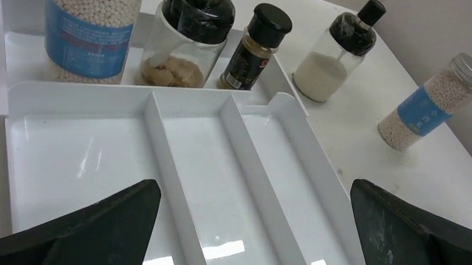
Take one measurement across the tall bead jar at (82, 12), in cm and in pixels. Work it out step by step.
Actual span: about 6.0 cm
Endpoints: (45, 12), (137, 14)
Span in the image = sqrt((137 - 45)^2 + (14 - 12)^2) = 92 px
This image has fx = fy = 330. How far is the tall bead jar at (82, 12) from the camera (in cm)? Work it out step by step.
Depth = focal length * actual span / span in the image = 330 * 6.0 / 92 = 21.5 cm
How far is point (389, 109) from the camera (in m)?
0.569
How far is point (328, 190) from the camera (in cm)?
34.1
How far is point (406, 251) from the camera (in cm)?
9.1
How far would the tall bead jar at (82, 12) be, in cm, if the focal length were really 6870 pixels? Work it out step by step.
Depth = focal length * actual span / span in the image = 6870 * 6.0 / 92 = 448.0 cm
